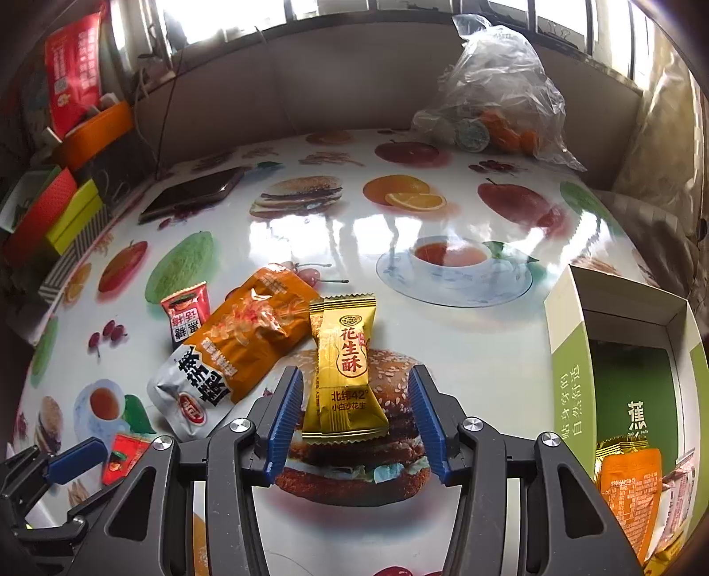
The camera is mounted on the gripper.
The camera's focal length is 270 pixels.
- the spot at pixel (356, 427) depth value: 10.9 centimeters
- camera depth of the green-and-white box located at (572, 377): 9.5 centimeters
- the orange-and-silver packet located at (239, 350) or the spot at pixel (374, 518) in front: the spot at pixel (374, 518)
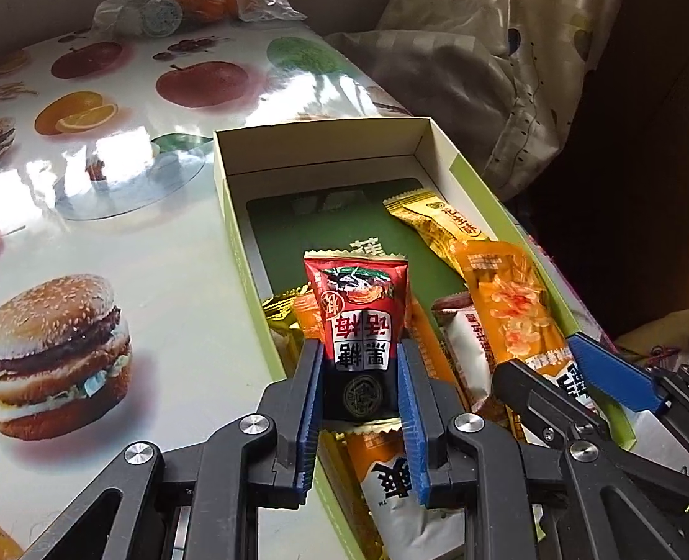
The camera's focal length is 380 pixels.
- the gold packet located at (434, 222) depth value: 20.9 centimeters
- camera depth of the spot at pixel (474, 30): 50.3 centimeters
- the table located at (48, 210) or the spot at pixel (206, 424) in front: the spot at pixel (206, 424)
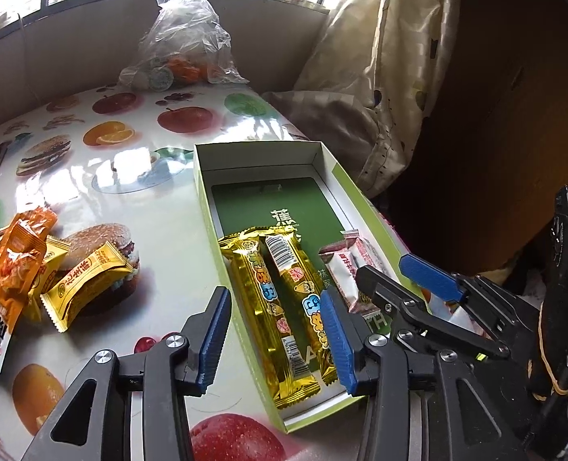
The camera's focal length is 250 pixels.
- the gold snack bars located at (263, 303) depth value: 15.7 centimeters
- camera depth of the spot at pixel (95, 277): 13.5 centimeters
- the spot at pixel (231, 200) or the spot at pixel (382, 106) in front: the spot at pixel (231, 200)
